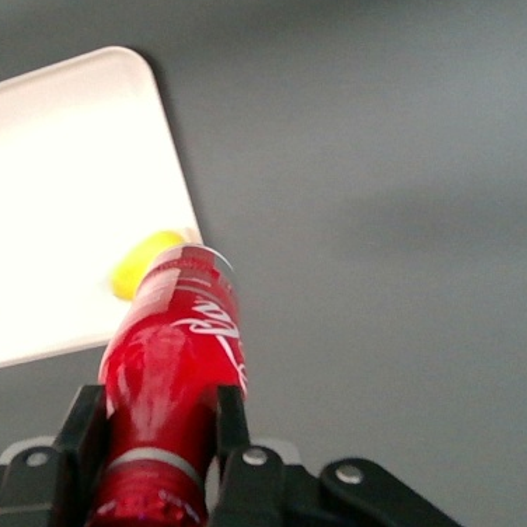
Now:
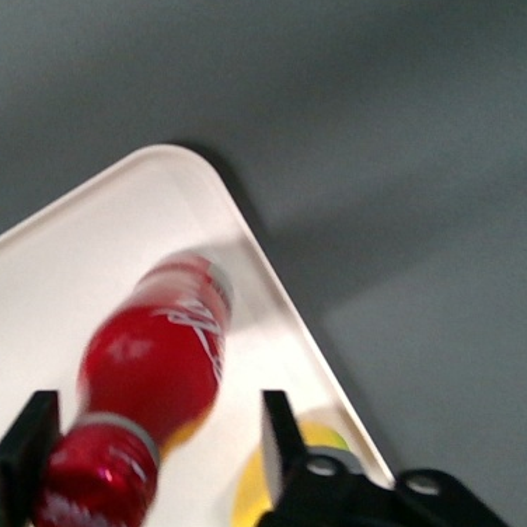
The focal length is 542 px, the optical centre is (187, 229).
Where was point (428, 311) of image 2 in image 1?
[254, 187]
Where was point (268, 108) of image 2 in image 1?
[192, 41]
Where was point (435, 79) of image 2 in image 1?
[291, 49]
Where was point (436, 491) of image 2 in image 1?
on the gripper
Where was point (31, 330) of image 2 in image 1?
[19, 142]
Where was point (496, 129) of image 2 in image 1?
[318, 89]
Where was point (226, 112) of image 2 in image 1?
[167, 37]
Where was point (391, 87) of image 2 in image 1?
[265, 48]
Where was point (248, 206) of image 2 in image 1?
[166, 98]
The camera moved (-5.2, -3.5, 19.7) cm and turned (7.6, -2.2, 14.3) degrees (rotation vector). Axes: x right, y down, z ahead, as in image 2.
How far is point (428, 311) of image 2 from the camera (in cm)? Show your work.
In image 1: (254, 187)
Lens distortion: small
With the camera's turn undone = (254, 187) rotated by (-7.6, 2.2, -14.3) degrees = (271, 240)
Disparity in x = 271 − 428 = -157 px
Pixels from centre = 271 − 187 = 84 px
Depth = (focal length × move right − pixels from centre × move ahead) ÷ disparity = (542 × (-5.2) − 84 × 19.7) ÷ (-157) = (-2818.4 − 1654.8) ÷ (-157) = -4473.2 ÷ (-157) = 28.5 cm
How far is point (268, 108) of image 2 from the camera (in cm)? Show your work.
In image 1: (192, 41)
Lens distortion: small
With the camera's turn undone = (192, 41) rotated by (-7.6, 2.2, -14.3) degrees = (176, 120)
Disparity in x = 176 − 268 = -92 px
Pixels from centre = 176 − 187 = -11 px
Depth = (focal length × move right − pixels from centre × move ahead) ÷ disparity = (542 × (-5.2) − (-11) × 19.7) ÷ (-92) = (-2818.4 − (-216.7)) ÷ (-92) = -2601.7 ÷ (-92) = 28.3 cm
